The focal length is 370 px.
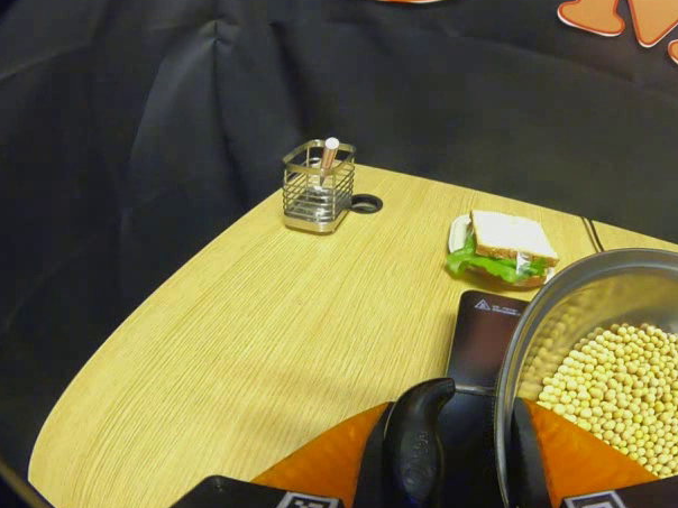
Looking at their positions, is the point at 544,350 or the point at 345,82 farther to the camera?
the point at 345,82

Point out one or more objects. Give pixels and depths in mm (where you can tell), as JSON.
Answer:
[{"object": "wire holder", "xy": [318, 187]}, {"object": "black induction cooktop", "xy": [480, 333], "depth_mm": 271}, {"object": "wooden table", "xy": [256, 333], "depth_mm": 324}, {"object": "plate", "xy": [459, 234], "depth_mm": 460}]

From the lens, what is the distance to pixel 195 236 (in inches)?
27.78

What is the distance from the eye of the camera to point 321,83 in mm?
645

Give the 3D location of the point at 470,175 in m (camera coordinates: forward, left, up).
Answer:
(0.640, -0.248, 0.174)

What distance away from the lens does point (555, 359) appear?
16.3 cm

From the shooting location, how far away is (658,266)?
146mm

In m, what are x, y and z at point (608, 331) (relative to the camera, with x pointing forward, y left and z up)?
(0.172, -0.163, -0.058)

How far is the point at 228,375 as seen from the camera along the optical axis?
0.283 metres

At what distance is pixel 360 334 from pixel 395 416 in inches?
8.36

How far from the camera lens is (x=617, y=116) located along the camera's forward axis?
0.435 m

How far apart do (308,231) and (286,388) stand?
9.91 inches

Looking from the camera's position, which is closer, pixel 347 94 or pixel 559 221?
pixel 559 221

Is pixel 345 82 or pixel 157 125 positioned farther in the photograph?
pixel 345 82

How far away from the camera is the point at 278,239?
0.456 metres

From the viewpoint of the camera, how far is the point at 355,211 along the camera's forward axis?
0.523m

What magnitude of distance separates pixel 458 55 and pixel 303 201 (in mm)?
394

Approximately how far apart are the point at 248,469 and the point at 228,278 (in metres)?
0.231
